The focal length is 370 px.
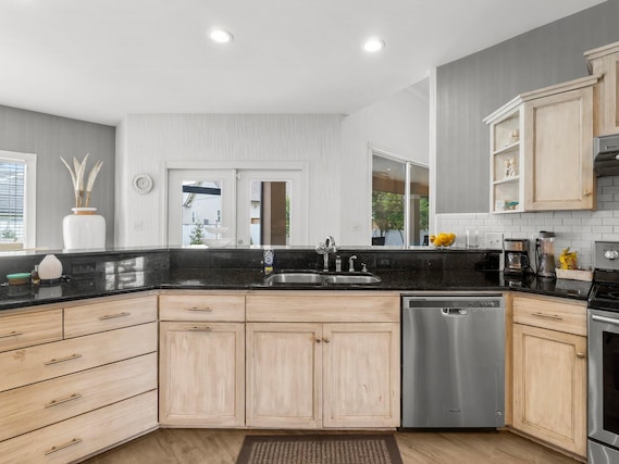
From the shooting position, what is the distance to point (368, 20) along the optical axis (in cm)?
271

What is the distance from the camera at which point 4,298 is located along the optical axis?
174 cm

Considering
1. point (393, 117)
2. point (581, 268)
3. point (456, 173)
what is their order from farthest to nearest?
point (393, 117) > point (456, 173) > point (581, 268)

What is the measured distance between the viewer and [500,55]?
9.85 ft

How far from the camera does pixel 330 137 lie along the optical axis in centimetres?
494

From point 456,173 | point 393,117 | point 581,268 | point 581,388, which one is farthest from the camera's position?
point 393,117

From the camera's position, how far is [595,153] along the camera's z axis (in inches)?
76.9

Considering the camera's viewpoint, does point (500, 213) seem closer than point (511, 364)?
No

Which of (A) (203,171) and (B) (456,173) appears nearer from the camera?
(B) (456,173)

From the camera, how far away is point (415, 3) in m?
2.49

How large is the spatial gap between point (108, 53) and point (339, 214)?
3.04 m

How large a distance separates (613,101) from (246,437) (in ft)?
9.19

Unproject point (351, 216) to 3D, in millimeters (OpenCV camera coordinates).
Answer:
(600, -214, 5124)

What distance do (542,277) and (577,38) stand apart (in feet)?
5.69

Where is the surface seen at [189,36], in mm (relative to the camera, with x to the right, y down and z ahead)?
(-963, -1582, 2991)

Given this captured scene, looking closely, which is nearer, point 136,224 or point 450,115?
point 450,115

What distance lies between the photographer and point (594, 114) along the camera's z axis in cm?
208

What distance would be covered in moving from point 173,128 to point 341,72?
8.60ft

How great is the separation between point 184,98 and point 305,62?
1773mm

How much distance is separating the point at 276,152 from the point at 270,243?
1253mm

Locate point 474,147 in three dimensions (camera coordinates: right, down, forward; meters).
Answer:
(1.45, -0.74, 3.17)

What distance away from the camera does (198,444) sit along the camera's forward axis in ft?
6.75

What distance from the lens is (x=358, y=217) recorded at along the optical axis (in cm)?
521
